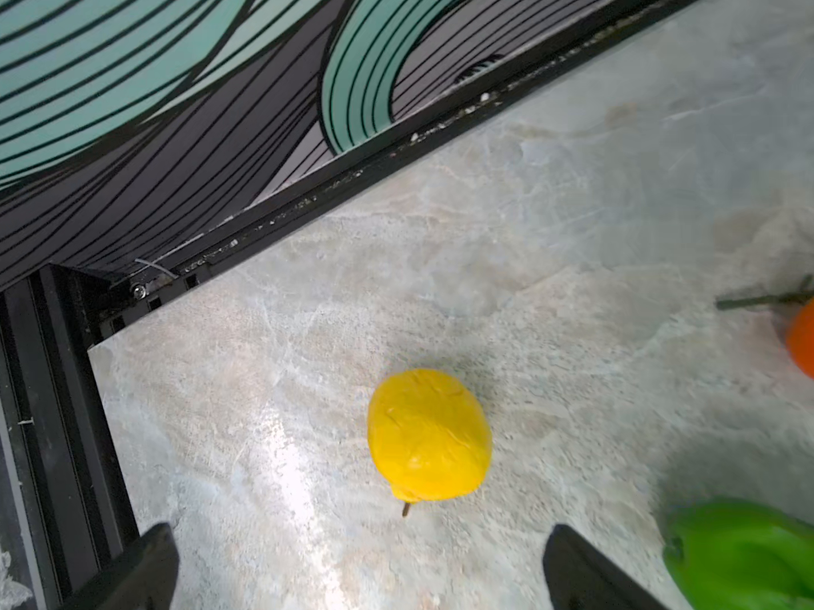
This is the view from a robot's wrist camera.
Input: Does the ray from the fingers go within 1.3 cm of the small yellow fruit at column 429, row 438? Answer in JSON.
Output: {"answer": false}
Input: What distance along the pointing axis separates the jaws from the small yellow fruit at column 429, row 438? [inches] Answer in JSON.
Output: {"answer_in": 1.9}
